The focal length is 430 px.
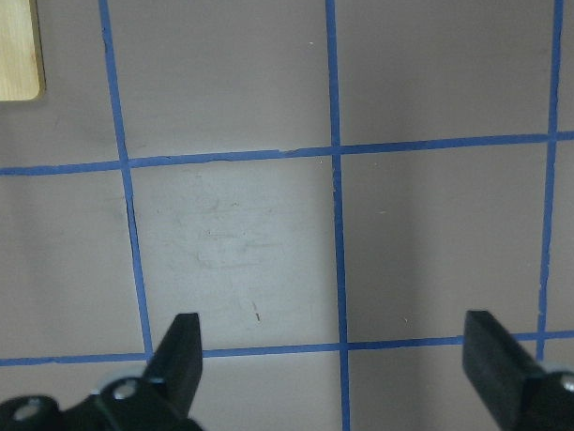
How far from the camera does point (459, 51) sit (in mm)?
476

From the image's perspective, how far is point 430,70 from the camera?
479 millimetres

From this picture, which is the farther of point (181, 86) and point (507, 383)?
point (181, 86)

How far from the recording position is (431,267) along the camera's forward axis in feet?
1.65

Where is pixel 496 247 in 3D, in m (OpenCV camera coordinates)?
(0.242, 0.037, 0.497)

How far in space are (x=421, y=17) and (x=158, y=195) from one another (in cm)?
35.2

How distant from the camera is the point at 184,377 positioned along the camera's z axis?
121 mm

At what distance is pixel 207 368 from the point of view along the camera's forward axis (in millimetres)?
521

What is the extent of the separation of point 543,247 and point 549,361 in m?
0.14

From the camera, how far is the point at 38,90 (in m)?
0.47

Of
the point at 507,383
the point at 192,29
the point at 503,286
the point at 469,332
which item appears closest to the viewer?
the point at 507,383

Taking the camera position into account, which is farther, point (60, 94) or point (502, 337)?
point (60, 94)

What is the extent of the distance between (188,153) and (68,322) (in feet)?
0.81

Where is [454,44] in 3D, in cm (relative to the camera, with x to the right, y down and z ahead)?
(18.4, -18.8, 47.5)

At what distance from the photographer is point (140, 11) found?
0.47 m

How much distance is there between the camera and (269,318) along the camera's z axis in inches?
20.16

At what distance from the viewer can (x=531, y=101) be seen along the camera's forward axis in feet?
1.57

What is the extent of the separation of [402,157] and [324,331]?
0.22 meters

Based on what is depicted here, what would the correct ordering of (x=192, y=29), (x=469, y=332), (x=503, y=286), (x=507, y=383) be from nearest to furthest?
(x=507, y=383), (x=469, y=332), (x=192, y=29), (x=503, y=286)

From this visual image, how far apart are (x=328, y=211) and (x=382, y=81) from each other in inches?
6.14

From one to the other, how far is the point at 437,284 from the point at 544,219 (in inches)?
5.61

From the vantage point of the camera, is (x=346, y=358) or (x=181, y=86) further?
(x=346, y=358)

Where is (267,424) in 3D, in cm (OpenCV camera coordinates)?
(-2.3, 25.4, 52.8)
